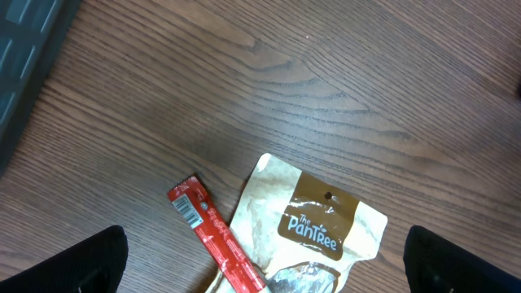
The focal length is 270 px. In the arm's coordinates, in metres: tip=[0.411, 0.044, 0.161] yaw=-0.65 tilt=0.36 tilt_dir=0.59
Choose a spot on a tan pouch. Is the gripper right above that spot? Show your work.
Tan pouch: at (306, 230)
Going straight down, the gripper lands at: (239, 162)
Error right in the picture ≈ 0.063 m
Error up in the picture ≈ -0.063 m
Picture right, in the arm's axes = (cos(yaw), sin(yaw)) = (cos(-0.65), sin(-0.65)) = (0.796, -0.605)
Picture up, in the arm's axes = (-sin(yaw), cos(yaw)) = (0.605, 0.796)
Move = error right × picture right + error up × picture up = 0.063 × (0.796, -0.605) + (-0.063) × (0.605, 0.796) = (0.012, -0.088) m
New position = tip + move = (0.411, 0.044) + (0.012, -0.088) = (0.423, -0.044) m
Distance to move = √(0.012² + (-0.088)²) = 0.089 m
Lined up (within 0.02 m)? 0.089 ≥ 0.02, so no
